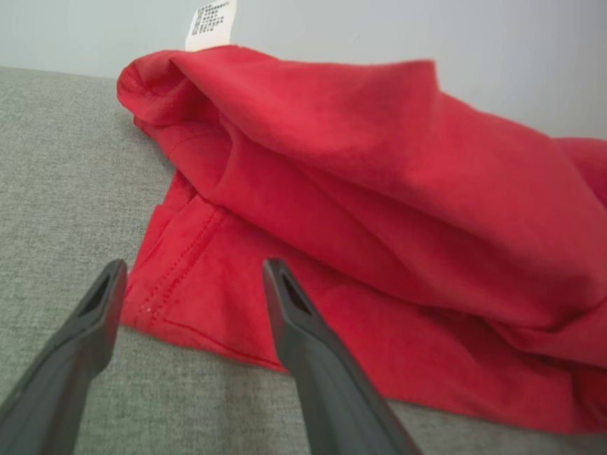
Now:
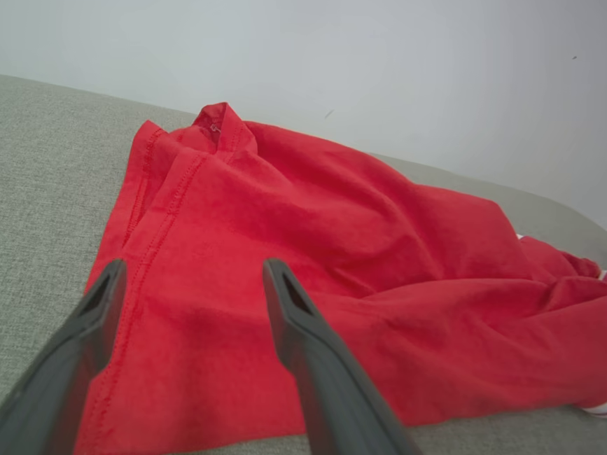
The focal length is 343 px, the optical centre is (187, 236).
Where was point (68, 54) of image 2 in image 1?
[32, 21]
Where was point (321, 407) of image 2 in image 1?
on the gripper
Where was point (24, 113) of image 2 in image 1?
out of view
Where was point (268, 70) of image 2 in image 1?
[292, 19]
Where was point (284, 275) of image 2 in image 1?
on the gripper
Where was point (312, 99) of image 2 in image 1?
[349, 54]
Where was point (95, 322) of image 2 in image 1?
on the gripper
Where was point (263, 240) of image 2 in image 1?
hidden
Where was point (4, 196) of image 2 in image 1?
out of view
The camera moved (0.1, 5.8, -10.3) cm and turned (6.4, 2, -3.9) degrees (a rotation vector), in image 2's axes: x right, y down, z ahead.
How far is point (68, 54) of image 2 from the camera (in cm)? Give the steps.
Same point in image 1: (32, 21)
Lens distortion: too large to triangulate
Depth by eye ≈ 52.9 cm
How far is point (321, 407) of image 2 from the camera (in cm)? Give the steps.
Same point in image 1: it moves with the camera, so can't triangulate
Depth by eye ≈ 6.5 cm
